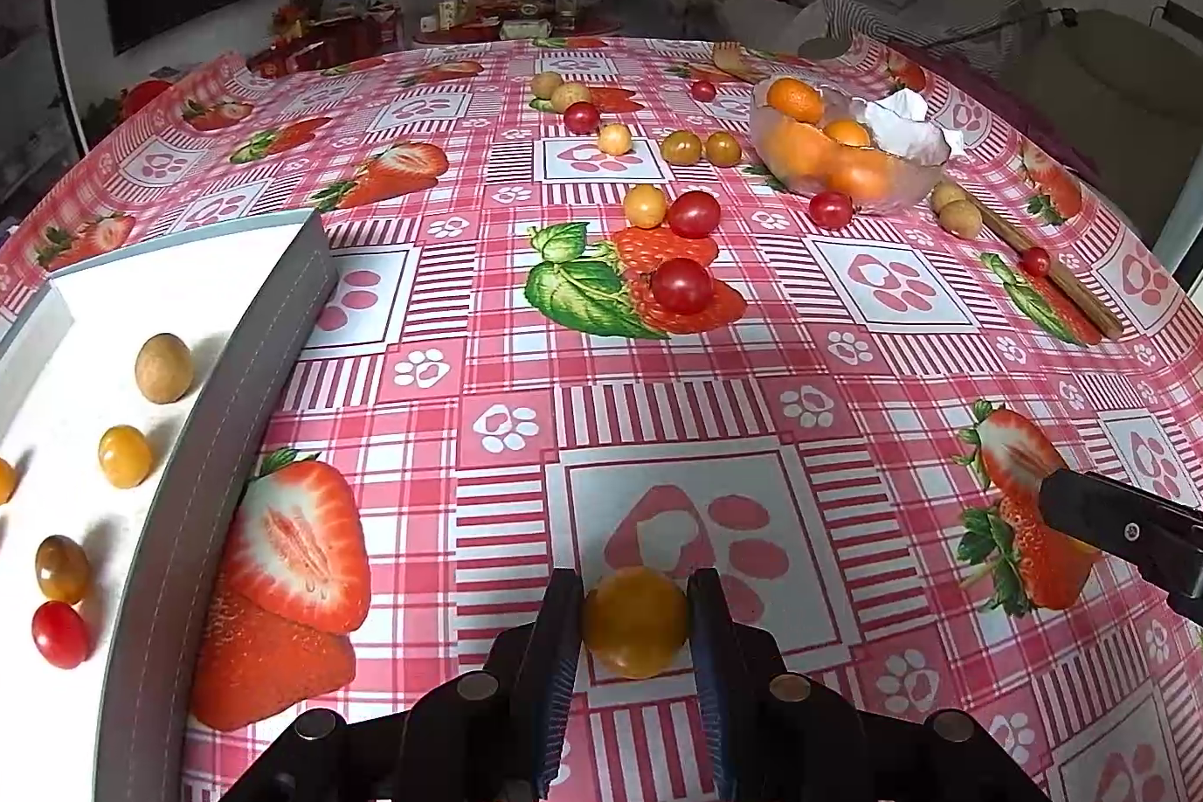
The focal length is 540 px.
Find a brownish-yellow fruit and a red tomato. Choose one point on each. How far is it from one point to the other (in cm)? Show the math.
Brownish-yellow fruit: pixel (637, 607), depth ≈ 11.1 cm
Red tomato: pixel (681, 284), depth ≈ 18.7 cm
Difference across the image ≈ 9.3 cm
Depth difference = 18.7 − 11.1 = 7.6 cm
Straight-line distance = √(difference across the image² + depth difference²) = √(9.3² + 7.6²) = 12.0 cm
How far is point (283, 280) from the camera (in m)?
0.151
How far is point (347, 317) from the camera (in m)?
0.185
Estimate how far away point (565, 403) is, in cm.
16.7
